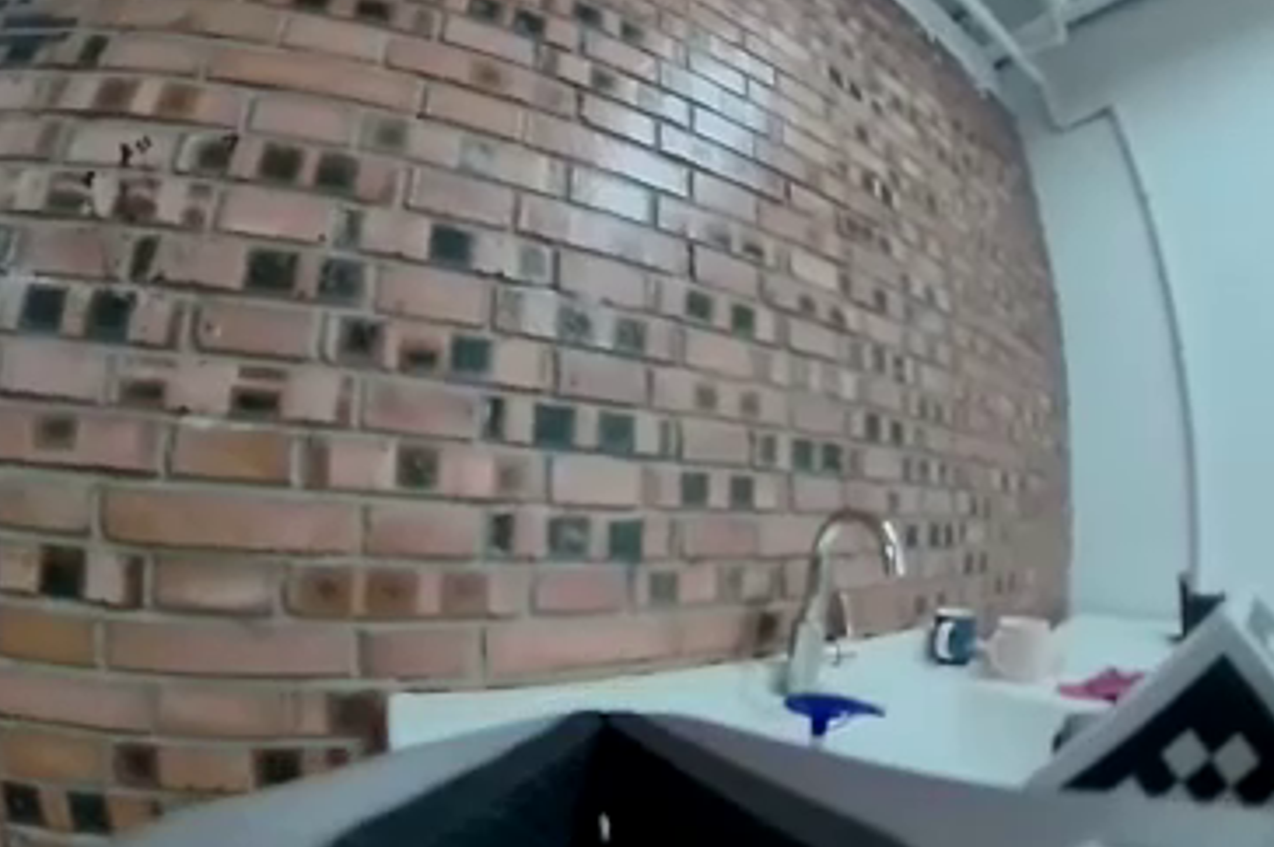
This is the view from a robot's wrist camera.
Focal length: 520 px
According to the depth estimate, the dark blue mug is 74.0 centimetres from the camera.
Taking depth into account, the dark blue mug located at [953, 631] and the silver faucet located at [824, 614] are 34.5 centimetres apart.
